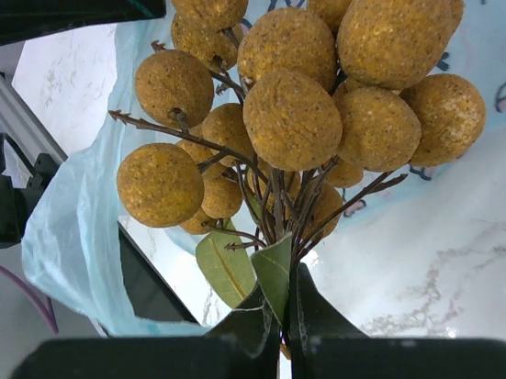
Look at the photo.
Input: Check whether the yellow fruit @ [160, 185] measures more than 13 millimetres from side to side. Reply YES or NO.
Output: YES
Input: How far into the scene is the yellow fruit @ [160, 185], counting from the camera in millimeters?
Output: Roughly 100 millimetres from the viewpoint.
